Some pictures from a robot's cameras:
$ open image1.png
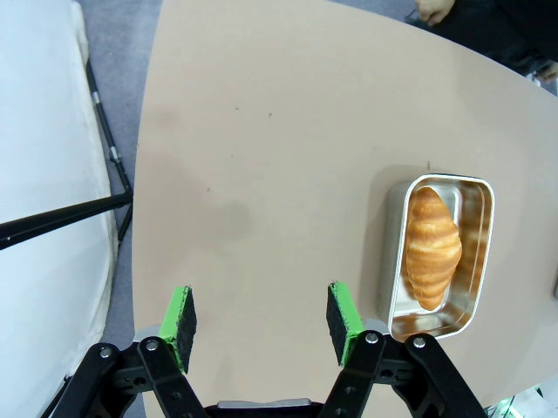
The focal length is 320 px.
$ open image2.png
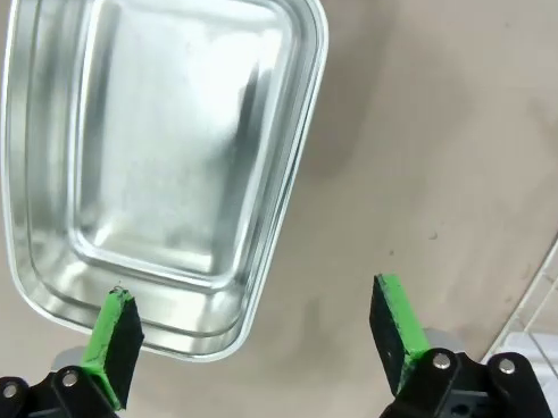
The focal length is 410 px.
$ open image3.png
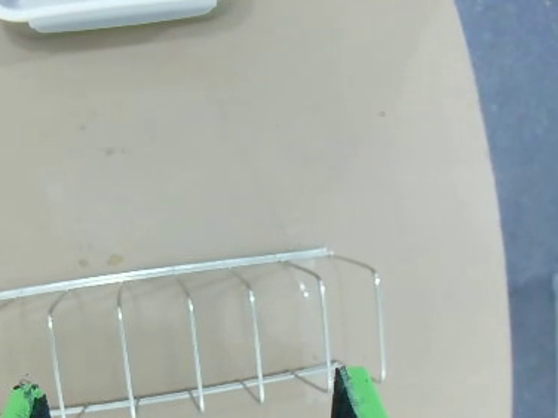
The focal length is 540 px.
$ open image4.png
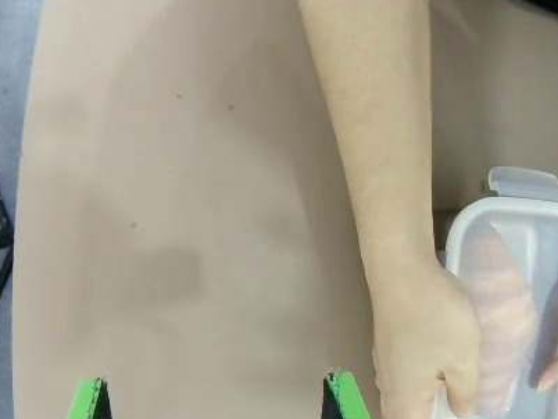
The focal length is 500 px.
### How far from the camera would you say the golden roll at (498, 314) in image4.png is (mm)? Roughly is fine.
313 mm

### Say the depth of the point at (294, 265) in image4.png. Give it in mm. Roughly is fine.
330 mm

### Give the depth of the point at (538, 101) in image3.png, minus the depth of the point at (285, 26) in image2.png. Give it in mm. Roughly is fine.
1430 mm

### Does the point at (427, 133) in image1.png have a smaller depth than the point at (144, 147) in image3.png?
Yes

